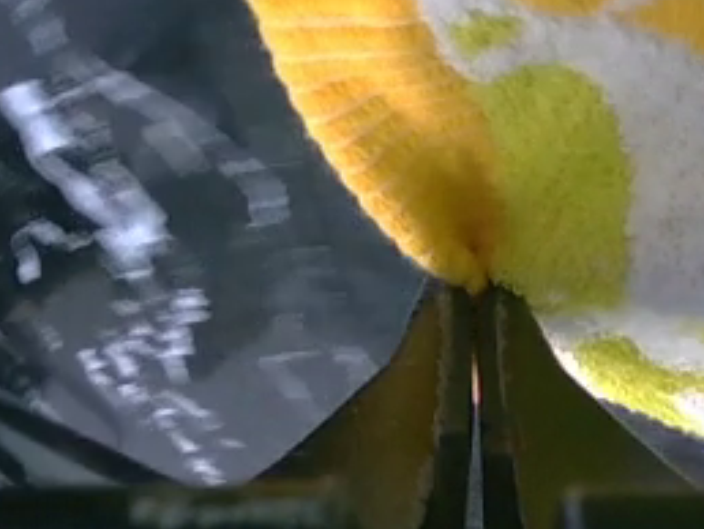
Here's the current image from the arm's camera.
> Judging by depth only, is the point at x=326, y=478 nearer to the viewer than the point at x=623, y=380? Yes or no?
Yes.
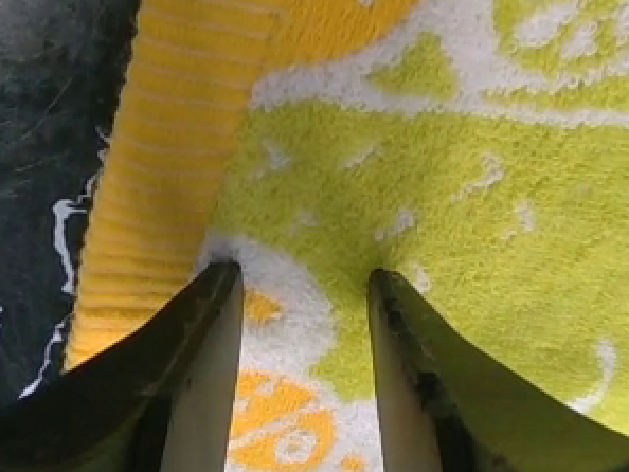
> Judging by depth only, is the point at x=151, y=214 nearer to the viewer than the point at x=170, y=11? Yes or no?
No.
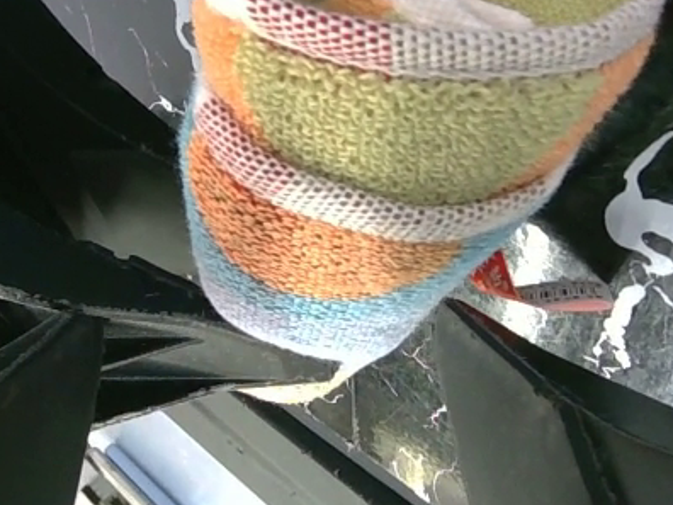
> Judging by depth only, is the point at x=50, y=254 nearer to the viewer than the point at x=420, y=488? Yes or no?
Yes.
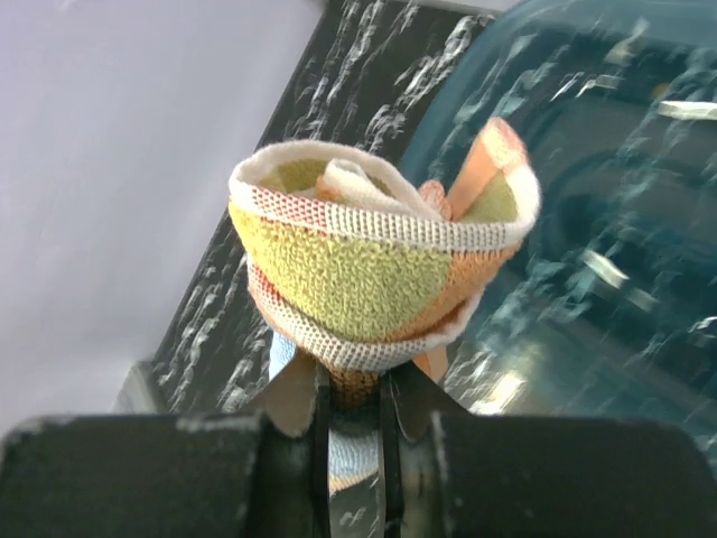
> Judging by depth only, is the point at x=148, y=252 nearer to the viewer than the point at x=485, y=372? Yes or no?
No.
